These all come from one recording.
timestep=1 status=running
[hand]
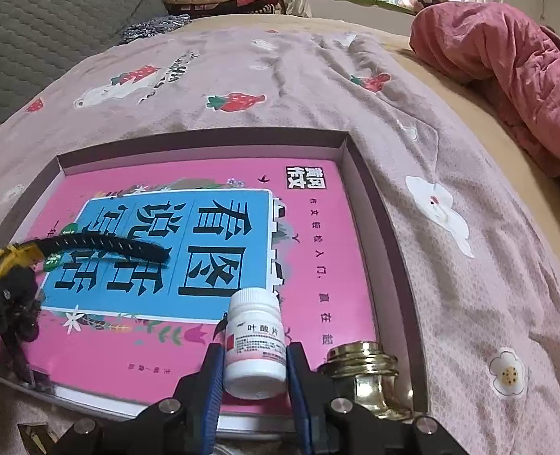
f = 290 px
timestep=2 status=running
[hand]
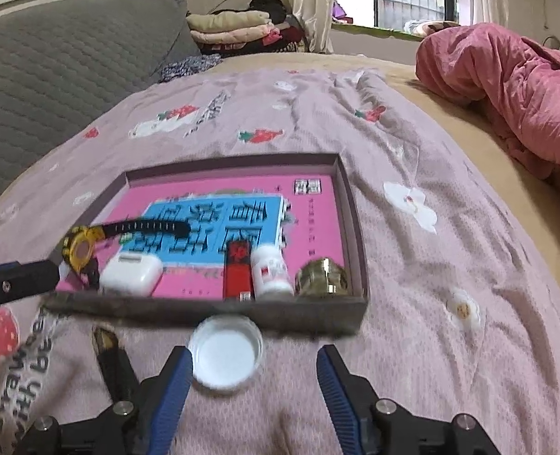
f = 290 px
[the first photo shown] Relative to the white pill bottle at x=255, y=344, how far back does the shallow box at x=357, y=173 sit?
115 mm
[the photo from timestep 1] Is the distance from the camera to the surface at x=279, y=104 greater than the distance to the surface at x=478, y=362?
yep
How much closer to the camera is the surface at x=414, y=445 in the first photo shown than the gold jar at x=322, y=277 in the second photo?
127 mm
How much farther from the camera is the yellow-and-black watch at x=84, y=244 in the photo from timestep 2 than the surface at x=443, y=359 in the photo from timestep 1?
106 mm
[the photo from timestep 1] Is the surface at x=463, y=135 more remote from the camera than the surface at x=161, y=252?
yep
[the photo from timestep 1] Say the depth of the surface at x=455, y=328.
153 mm
